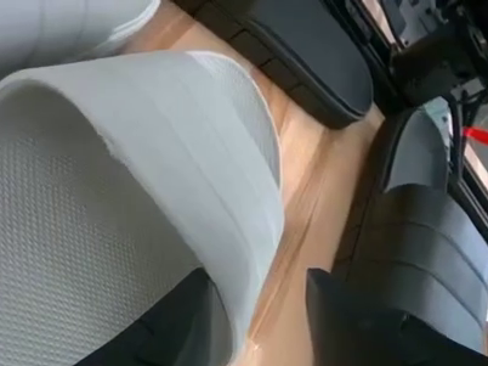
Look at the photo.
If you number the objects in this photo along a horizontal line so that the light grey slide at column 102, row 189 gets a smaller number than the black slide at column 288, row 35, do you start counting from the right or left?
Left.
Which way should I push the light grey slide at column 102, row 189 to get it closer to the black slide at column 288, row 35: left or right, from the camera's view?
Right.
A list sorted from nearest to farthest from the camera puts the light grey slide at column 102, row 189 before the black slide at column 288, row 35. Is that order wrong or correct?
Correct.
